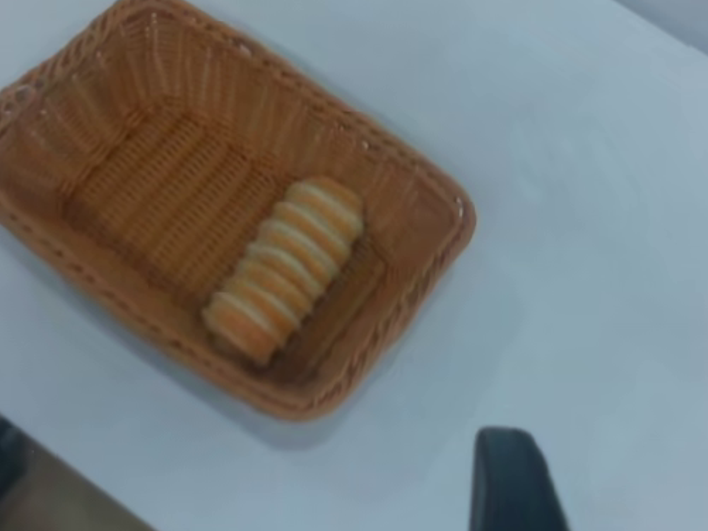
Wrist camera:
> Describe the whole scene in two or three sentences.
A brown woven basket sits on a pale, plain surface with a single striped, ridged bread roll lying inside it. A dark, blurry gripper finger reaches in from the bottom edge, and the rest of the surface is mostly empty.
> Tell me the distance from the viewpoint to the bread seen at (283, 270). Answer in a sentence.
In camera coordinates, the bread seen at (283, 270) has a depth of 564mm.
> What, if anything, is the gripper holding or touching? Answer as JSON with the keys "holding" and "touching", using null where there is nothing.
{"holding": null, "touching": null}
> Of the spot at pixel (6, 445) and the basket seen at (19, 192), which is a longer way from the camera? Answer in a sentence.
Between the spot at pixel (6, 445) and the basket seen at (19, 192), the object deeper in the scene is the spot at pixel (6, 445).
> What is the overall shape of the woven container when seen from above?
Rectangular with rounded corners
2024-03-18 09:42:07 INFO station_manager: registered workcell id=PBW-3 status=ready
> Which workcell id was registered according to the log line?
The registered workcell id is PBW-3.
